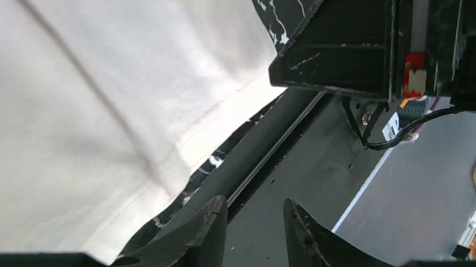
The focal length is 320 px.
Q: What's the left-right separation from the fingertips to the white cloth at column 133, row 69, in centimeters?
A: Left by 7.2 centimetres.
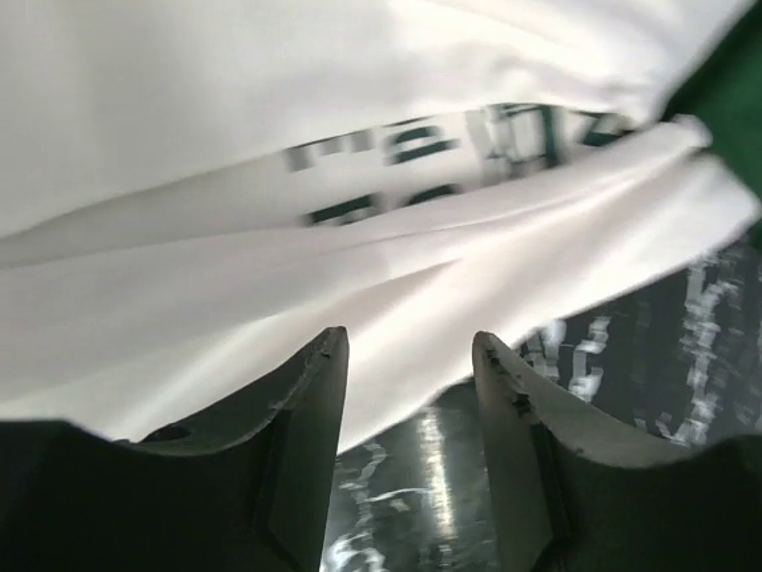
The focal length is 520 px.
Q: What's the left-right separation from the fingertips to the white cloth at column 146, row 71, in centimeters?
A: Left by 7.7 centimetres.
